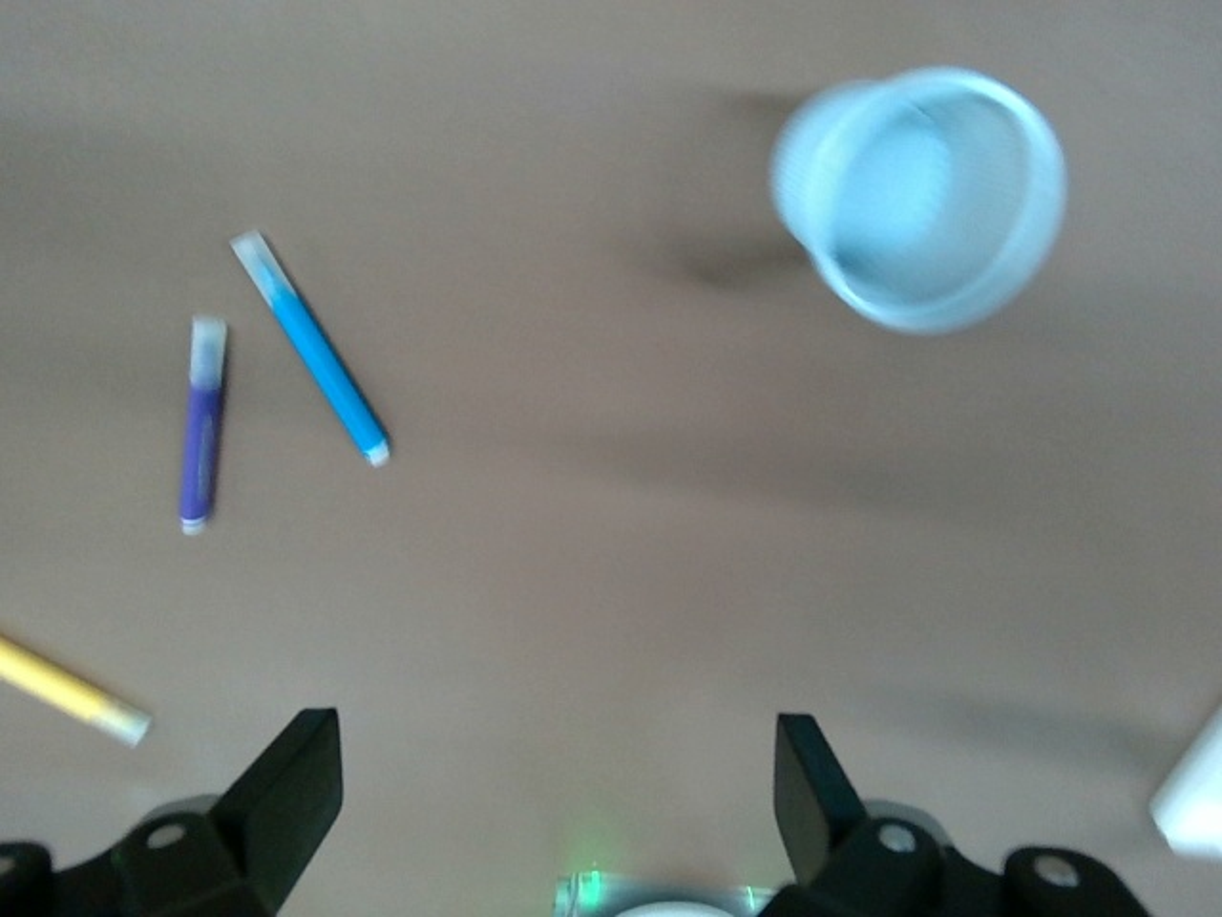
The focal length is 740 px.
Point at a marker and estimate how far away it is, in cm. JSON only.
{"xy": [252, 249], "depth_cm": 37.5}
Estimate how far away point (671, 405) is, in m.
0.417
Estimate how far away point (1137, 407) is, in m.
0.418
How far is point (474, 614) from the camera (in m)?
0.482
